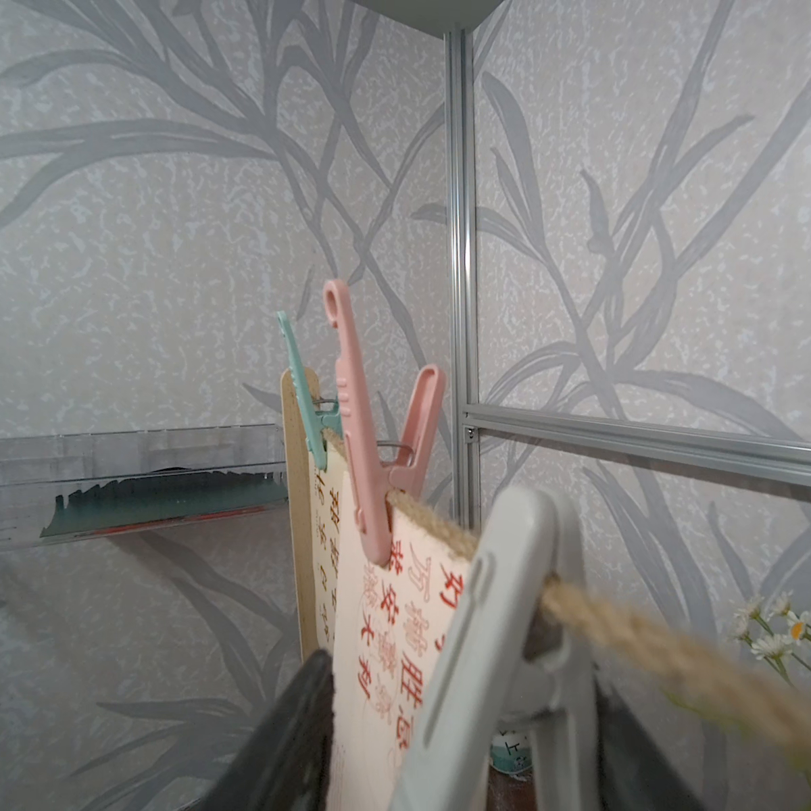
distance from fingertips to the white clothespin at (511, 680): 0.04 m
